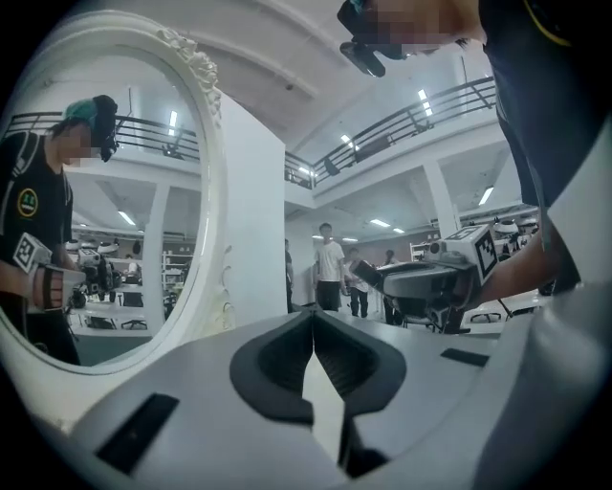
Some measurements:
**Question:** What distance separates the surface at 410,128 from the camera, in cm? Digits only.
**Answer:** 200

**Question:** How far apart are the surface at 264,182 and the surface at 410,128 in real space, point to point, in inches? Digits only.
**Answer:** 124

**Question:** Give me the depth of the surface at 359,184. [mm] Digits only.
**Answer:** 2797

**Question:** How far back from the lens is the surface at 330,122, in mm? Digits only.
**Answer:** 3153

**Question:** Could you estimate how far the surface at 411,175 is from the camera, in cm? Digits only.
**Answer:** 218

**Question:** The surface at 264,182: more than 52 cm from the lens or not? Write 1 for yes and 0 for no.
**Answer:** 1

